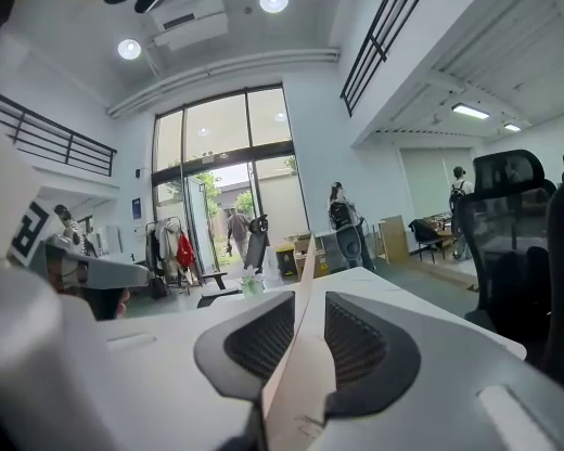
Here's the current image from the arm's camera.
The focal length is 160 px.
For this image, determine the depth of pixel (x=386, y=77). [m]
The depth is 1.25 m.

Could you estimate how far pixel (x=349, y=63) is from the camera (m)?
Roughly 2.11 m from the viewpoint.

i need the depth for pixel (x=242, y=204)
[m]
Close to 3.35 m.

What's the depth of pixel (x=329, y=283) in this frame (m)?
About 0.63 m from the camera.

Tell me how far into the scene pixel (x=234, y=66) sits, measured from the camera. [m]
I'd estimate 2.60 m.

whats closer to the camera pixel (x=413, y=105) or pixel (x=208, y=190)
That would be pixel (x=413, y=105).

